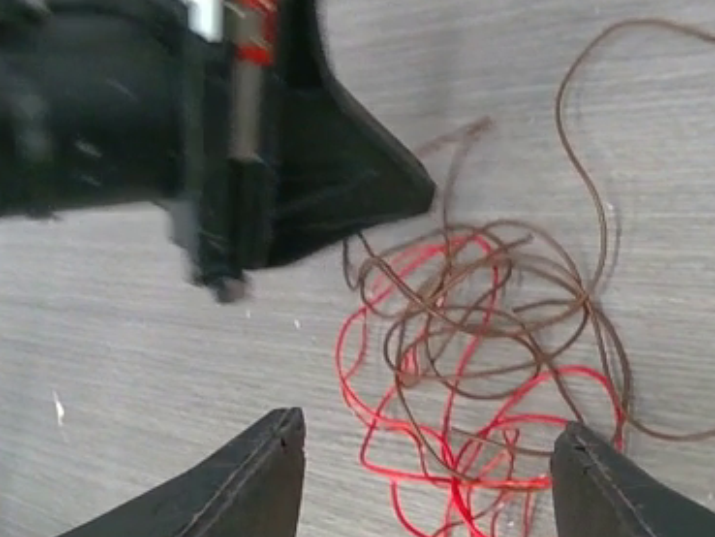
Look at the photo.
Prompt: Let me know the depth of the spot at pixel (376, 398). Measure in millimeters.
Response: 330 mm

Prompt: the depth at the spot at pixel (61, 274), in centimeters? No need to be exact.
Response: 50 cm

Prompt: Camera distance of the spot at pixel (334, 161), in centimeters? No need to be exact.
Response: 25 cm

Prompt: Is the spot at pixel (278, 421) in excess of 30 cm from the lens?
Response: no

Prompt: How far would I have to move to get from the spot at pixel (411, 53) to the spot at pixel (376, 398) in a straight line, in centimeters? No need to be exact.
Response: 16 cm

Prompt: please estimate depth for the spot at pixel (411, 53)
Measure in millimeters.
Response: 357 mm

